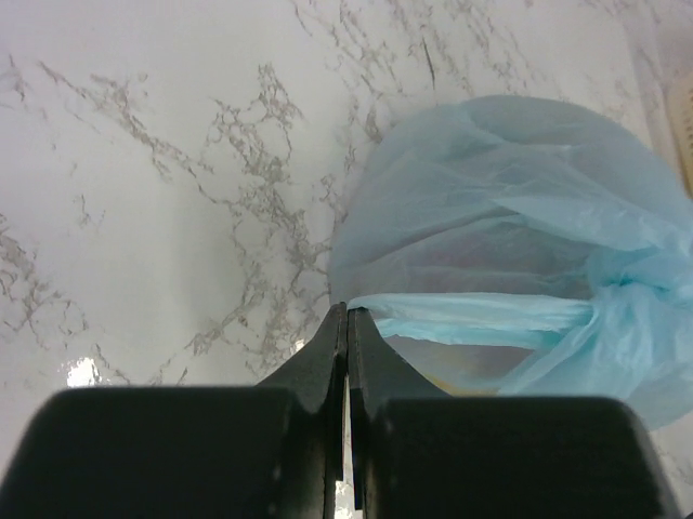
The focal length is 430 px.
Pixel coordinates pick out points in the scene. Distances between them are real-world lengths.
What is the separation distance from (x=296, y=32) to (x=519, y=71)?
0.775 ft

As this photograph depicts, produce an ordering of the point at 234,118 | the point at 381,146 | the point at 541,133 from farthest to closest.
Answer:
the point at 381,146
the point at 234,118
the point at 541,133

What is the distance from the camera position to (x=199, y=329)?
0.274 metres

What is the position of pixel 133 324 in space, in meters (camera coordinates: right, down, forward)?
(-0.135, 0.039, 0.259)

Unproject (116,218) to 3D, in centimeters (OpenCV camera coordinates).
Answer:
(-14.8, -2.6, 26.3)

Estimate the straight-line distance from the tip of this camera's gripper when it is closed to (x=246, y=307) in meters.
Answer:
0.156

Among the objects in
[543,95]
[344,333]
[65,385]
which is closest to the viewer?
[344,333]

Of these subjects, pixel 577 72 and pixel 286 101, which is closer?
pixel 286 101

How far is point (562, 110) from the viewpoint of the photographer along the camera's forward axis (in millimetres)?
276

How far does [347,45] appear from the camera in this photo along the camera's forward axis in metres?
0.350

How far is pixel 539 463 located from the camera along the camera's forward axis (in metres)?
0.030

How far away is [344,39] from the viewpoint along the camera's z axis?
0.350 metres

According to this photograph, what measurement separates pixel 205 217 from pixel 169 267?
0.040 meters

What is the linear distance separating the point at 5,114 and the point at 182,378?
0.620ft

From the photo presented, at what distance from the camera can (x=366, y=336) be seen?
0.371ft

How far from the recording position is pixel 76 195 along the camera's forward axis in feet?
0.840

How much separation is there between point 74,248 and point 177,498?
0.272 m

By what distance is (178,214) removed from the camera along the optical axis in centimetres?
27.9

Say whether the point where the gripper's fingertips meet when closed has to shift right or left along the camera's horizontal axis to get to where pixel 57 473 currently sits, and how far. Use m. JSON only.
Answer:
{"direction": "left", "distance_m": 0.019}

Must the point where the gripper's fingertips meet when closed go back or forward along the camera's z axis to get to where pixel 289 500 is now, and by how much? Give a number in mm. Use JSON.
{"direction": "back", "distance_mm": 109}

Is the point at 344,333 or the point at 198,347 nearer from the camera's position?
the point at 344,333

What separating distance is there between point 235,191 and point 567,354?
8.92 inches

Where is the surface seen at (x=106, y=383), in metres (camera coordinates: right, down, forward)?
(-0.146, 0.073, 0.249)

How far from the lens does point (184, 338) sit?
27.0cm

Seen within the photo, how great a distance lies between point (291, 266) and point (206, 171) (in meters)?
0.088

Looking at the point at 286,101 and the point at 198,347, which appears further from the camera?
the point at 286,101

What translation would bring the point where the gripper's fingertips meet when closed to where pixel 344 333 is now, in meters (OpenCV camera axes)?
(0.000, 0.001, -0.033)
